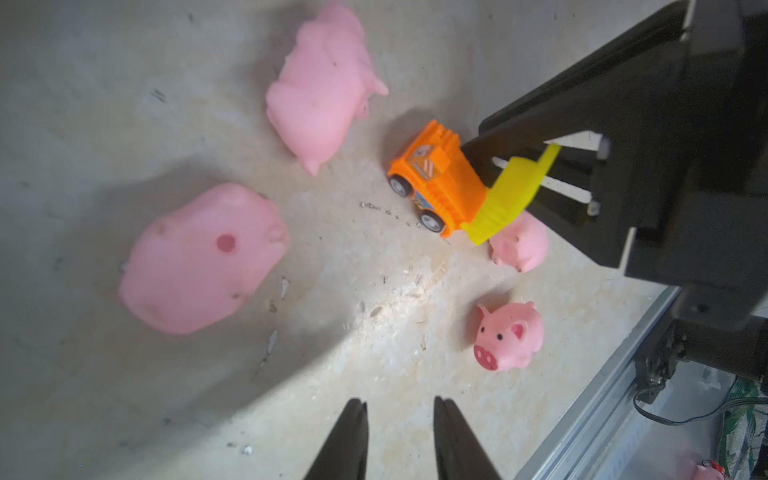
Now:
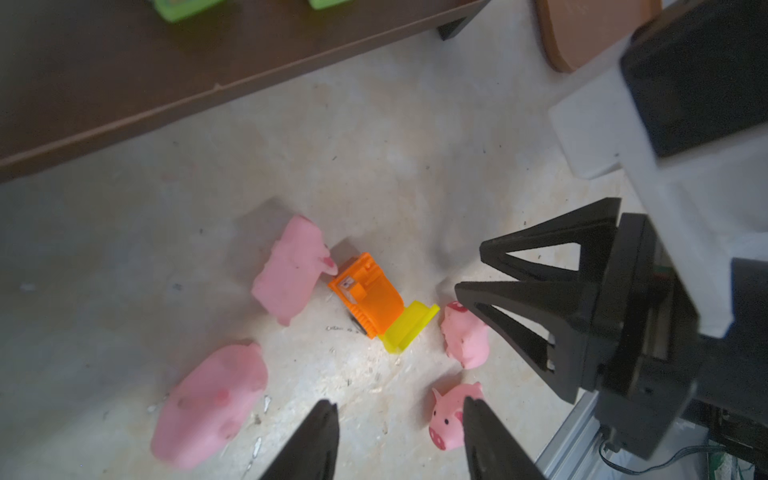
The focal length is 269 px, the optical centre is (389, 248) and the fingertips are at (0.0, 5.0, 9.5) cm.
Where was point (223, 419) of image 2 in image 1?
[227, 271]
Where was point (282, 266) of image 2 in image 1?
[313, 58]
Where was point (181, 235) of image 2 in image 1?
[165, 20]
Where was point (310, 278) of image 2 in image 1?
[351, 93]
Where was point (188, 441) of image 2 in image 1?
[177, 289]
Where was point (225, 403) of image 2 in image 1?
[230, 249]
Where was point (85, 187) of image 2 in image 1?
out of view
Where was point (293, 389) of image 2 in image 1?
[318, 275]
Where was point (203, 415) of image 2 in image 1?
[198, 259]
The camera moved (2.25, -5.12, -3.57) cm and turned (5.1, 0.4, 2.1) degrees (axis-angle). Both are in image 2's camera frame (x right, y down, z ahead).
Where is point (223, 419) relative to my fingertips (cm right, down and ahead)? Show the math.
Match in image 1: (227, 271)
Lens distortion: small
Corrected for the turn = (227, 271) rotated by (-5.1, -0.4, -2.1) degrees = (224, 302)
Shift in y = 302 - 419 = -117 px
Pixels from centre = 302 - 248 = 54 px
Depth = (focal length * move down - pixels from centre * move ahead) / shift = (269 * (-5.12) - 54 * (-3.57)) / (-117) = (-1377.28 - (-192.78)) / (-117) = -1184.5 / (-117) = 10.1 cm
Right of the camera: about -6.2 cm
Down from the camera: about 6.0 cm
From the fingertips = (right, down, depth) - fingertips = (-6.2, 6.0, 10.1) - (0.0, 5.0, 9.5) = (-6.2, 1.0, 0.6) cm
Between the fingers? no
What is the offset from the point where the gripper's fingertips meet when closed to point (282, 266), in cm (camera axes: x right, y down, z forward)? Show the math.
Match in image 1: (313, 58)
Lens distortion: small
Corrected for the turn = (313, 58) rotated by (-5.1, -0.4, -2.1) degrees = (309, 94)
Shift in y = 94 - 266 = -172 px
Pixels from centre = 94 - 248 = -154 px
Depth = (focal length * move down - pixels from centre * move ahead) / shift = (269 * (-5.12) - (-154) * (-3.57)) / (-172) = (-1377.28 - 549.78) / (-172) = -1927.06 / (-172) = 11.2 cm
Right of the camera = (x - centre x) * depth / focal length = (282 - 389) * 11.2 / 269 = -4.5 cm
Down from the camera = (y - centre y) * depth / focal length = (266 - 248) * 11.2 / 269 = 0.7 cm
From the fingertips = (right, down, depth) - fingertips = (-4.5, 0.7, 11.2) - (0.0, 5.0, 9.5) = (-4.5, -4.3, 1.7) cm
Between the fingers? no
